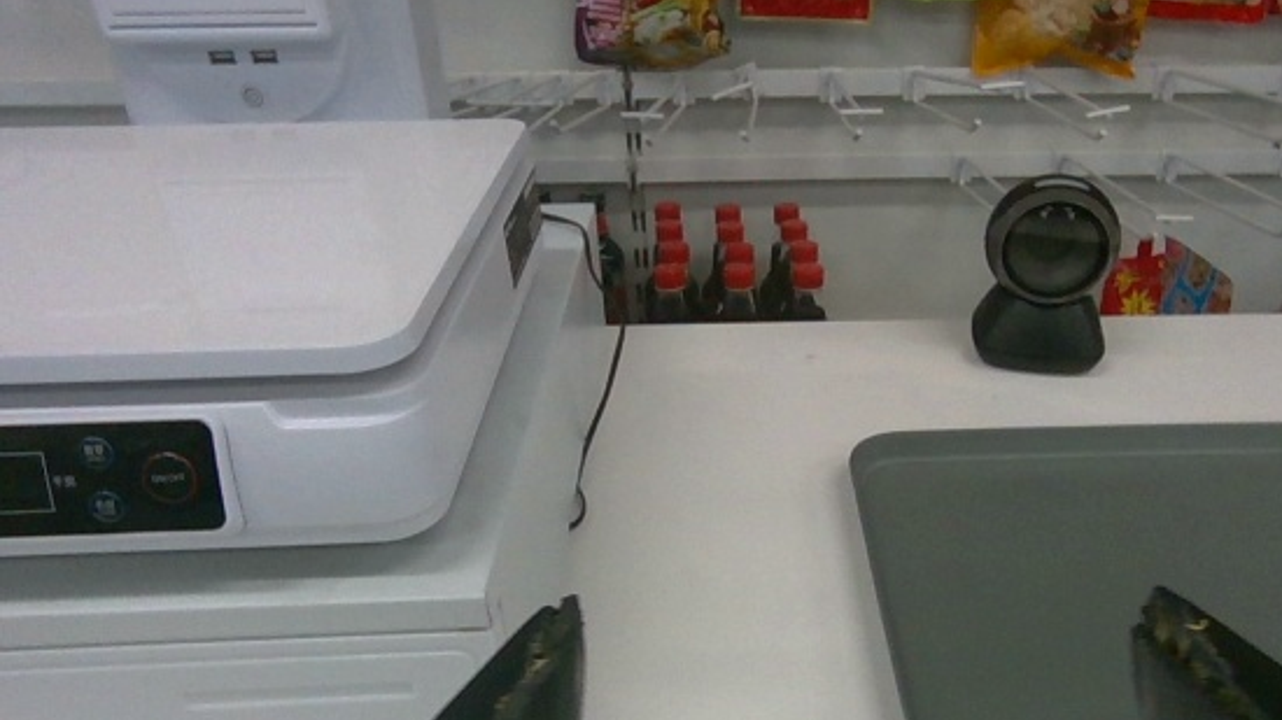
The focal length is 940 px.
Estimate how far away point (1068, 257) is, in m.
0.656
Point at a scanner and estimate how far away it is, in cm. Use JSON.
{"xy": [1047, 271], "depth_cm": 66.1}
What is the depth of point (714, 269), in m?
0.966
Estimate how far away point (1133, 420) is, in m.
0.623
